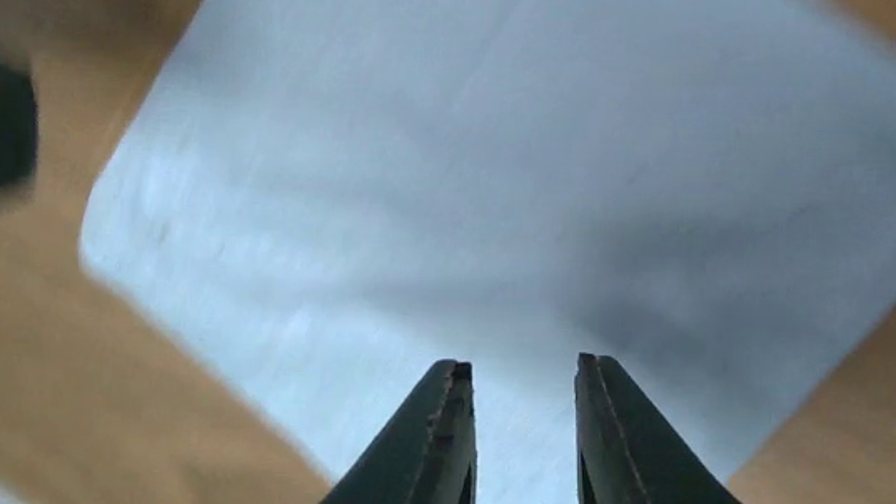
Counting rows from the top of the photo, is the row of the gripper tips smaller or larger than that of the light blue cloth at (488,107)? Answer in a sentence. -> The row number is larger for the gripper tips.
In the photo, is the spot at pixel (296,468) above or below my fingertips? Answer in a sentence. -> The spot at pixel (296,468) appears below the fingertips in the photo.
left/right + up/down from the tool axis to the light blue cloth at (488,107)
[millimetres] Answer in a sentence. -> Pointing the fingers straight at the light blue cloth calls for a shift of 7 mm left and 27 mm up.
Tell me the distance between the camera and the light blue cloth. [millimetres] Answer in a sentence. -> From the look of it, the light blue cloth is 126 mm from the camera.
